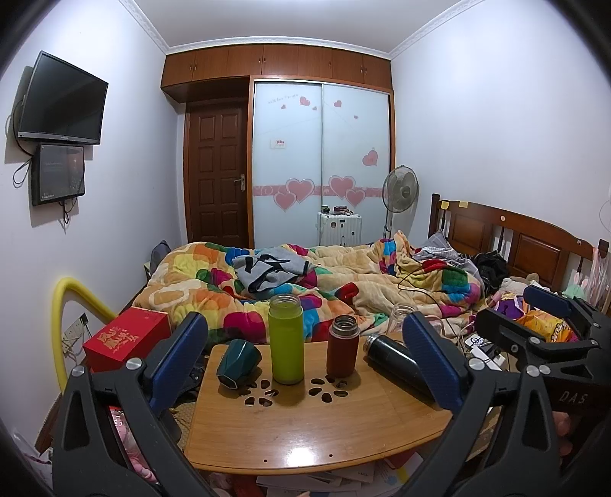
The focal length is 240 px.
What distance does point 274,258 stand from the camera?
112.5 centimetres

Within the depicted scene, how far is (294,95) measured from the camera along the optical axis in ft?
6.829

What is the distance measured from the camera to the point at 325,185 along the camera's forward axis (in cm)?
239.2

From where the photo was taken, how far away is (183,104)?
7.827ft

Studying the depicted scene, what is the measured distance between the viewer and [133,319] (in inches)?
21.58

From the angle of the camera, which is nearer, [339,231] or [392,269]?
[392,269]

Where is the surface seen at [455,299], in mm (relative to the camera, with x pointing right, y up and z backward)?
(635, -222, -837)

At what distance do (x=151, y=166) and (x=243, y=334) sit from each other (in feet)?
7.048

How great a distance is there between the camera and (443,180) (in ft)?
5.323

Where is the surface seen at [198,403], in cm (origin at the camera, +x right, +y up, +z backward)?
(-20.3, -29.4, -33.3)

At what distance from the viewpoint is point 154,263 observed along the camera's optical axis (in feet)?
6.003

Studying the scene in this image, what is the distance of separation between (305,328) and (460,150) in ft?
5.383

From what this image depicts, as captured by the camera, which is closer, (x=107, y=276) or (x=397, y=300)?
(x=397, y=300)

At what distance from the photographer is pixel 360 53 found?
6.449 feet

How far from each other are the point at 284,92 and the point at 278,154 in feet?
2.286

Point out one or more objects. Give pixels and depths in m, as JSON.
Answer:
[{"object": "green bottle", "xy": [285, 338], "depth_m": 0.381}, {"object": "red-brown bottle", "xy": [343, 344], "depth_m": 0.403}, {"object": "little bamboo table", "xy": [306, 431], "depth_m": 0.297}, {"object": "dark teal cup", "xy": [239, 358], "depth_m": 0.395}]

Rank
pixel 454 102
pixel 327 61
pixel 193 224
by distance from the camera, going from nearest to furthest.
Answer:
pixel 454 102, pixel 327 61, pixel 193 224

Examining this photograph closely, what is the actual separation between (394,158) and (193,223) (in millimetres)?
2637
